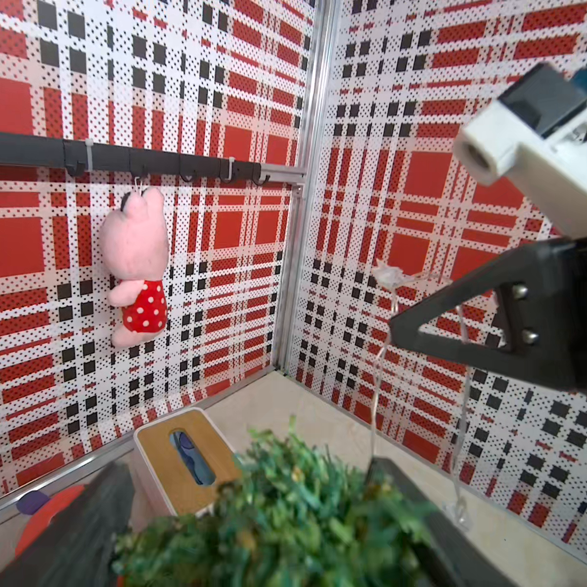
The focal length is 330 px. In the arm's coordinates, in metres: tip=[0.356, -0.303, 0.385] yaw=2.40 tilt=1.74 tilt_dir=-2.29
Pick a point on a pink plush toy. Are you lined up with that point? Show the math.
Pink plush toy: at (132, 235)
Where the gripper would land, going straight down: (247, 476)
Offset right in the picture ≈ -0.146 m
Offset up in the picture ≈ 0.340 m
Picture right, in the arm's axes = (cos(yaw), sin(yaw)) = (cos(2.40), sin(2.40)) = (-0.737, 0.675)
Picture up, in the arm's axes = (-sin(yaw), cos(yaw)) = (-0.675, -0.737)
Move = offset right × picture right + offset up × picture up = -0.146 × (-0.737, 0.675) + 0.340 × (-0.675, -0.737) = (-0.122, -0.349) m
Goal = tip + move = (0.356, -0.303) + (-0.122, -0.349) = (0.234, -0.652) m
Distance to move = √((-0.122)² + (-0.349)²) = 0.370 m
Lined up (within 0.02 m)? 0.370 ≥ 0.02, so no
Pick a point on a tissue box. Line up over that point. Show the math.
Tissue box: at (178, 490)
Where the gripper would land, going straight down: (247, 476)
Offset right in the picture ≈ -0.071 m
Offset up in the picture ≈ 0.276 m (measured in the arm's xy plane; from this camera angle, the point appears below the landing spot)
Picture right, in the arm's axes = (cos(yaw), sin(yaw)) = (cos(2.40), sin(2.40)) = (-0.737, 0.675)
Picture up, in the arm's axes = (-sin(yaw), cos(yaw)) = (-0.675, -0.737)
Move = offset right × picture right + offset up × picture up = -0.071 × (-0.737, 0.675) + 0.276 × (-0.675, -0.737) = (-0.134, -0.251) m
Goal = tip + move = (0.356, -0.303) + (-0.134, -0.251) = (0.222, -0.554) m
Distance to move = √((-0.134)² + (-0.251)²) = 0.285 m
Lined up before moving (within 0.02 m)? 0.285 ≥ 0.02, so no
